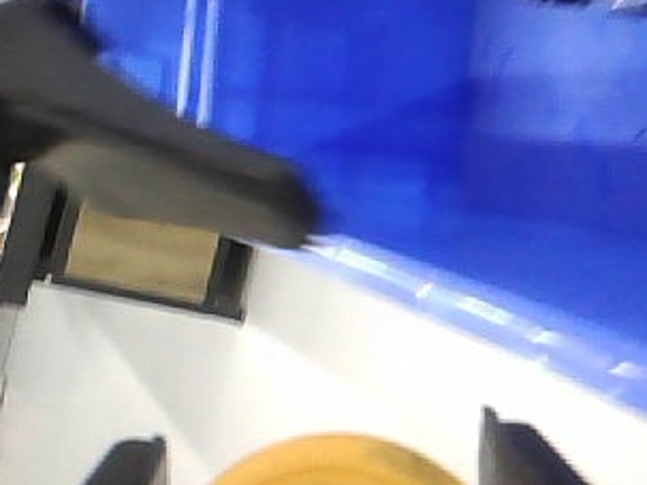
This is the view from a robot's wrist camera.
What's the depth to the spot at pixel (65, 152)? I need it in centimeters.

Depth: 21.8 cm.

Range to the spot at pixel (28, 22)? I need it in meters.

Somewhere near 0.220 m.

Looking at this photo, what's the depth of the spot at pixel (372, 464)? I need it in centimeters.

Somewhere near 11.1 cm.

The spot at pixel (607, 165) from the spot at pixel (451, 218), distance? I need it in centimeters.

I'd say 13.5 cm.

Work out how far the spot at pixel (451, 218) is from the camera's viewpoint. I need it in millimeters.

620 mm.

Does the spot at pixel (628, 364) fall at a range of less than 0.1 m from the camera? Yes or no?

no

